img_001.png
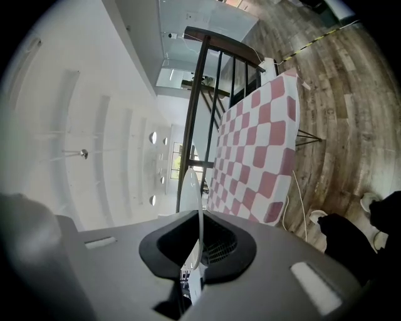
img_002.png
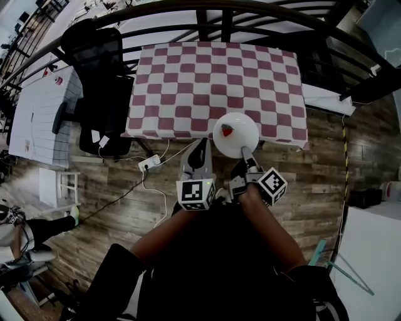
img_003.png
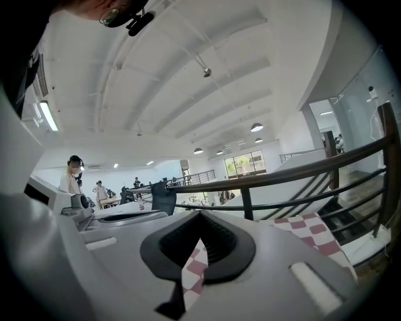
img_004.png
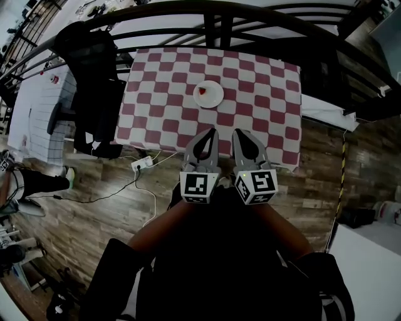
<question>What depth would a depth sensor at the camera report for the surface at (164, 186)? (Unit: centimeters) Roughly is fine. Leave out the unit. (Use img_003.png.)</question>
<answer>97</answer>
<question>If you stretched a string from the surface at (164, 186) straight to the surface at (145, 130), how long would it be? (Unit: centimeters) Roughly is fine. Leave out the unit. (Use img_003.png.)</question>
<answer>382</answer>
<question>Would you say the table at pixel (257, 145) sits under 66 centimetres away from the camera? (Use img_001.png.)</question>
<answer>Yes.</answer>
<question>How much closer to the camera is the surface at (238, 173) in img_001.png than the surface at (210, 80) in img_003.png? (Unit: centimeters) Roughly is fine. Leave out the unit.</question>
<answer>189</answer>
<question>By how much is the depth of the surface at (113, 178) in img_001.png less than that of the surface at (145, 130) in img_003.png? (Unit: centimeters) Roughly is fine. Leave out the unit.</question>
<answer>97</answer>
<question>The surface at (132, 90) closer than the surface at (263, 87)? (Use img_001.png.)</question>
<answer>No.</answer>
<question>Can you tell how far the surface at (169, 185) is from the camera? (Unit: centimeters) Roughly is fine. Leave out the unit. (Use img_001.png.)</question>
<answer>616</answer>
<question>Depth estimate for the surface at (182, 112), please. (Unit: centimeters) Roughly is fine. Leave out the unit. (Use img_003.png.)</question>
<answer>333</answer>
